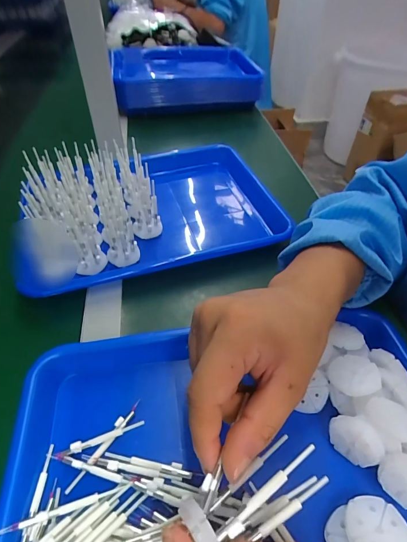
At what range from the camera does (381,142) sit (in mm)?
1518

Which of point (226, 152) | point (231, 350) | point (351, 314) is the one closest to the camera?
point (231, 350)

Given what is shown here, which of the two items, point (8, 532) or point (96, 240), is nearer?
point (8, 532)

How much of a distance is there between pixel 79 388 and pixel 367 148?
170.4 centimetres

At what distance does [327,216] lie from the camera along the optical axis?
326 mm

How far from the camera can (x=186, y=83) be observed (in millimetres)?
658

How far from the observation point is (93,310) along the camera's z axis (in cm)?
35.2

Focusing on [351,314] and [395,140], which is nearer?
[351,314]

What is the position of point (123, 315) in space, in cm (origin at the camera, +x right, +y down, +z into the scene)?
(-8.6, 4.8, 34.3)

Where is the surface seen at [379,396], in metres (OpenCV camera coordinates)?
(0.136, 0.097, 0.248)

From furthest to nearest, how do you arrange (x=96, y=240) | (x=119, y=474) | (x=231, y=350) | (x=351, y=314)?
(x=96, y=240)
(x=351, y=314)
(x=119, y=474)
(x=231, y=350)

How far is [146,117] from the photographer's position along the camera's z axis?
2.396ft

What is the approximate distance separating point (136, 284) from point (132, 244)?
5.0 centimetres

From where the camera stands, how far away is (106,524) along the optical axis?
211mm

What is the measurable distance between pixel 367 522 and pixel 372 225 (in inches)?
9.25

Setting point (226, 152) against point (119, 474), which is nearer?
point (119, 474)

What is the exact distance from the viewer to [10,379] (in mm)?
714

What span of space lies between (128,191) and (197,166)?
13.9cm

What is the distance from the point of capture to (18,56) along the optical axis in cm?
111.9

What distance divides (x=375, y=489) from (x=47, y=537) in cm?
22.4

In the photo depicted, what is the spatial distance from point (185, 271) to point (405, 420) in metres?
0.25

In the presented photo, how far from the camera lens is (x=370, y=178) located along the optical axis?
0.34 m

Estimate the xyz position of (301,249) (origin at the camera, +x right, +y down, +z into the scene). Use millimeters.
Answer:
(93, -20, 305)
